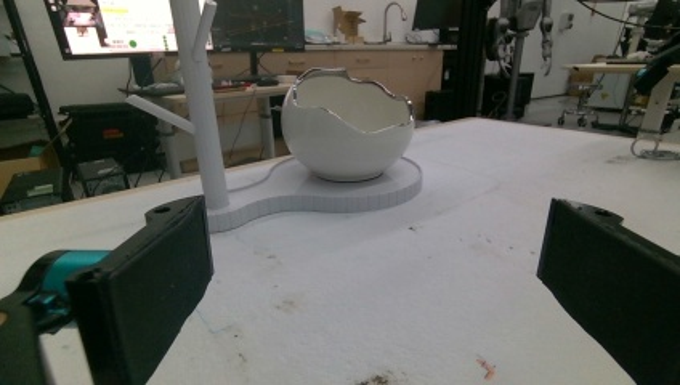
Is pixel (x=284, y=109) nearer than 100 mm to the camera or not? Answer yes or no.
no
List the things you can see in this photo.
In view are a white bowl with a jagged rim, a pale stand with a branched post, a white tabletop, black gripper fingers, computer screens, wooden cabinets, a sink tap and some robot equipment.
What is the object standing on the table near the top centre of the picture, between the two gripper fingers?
It is a white bowl with a jagged, silver-edged rim, like a cracked eggshell.
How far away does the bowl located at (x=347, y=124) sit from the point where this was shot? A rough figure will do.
303 mm
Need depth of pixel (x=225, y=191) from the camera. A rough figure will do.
305 mm
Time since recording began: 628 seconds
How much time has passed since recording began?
628 seconds
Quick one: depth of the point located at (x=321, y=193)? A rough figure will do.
327 mm
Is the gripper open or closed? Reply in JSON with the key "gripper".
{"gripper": "open"}
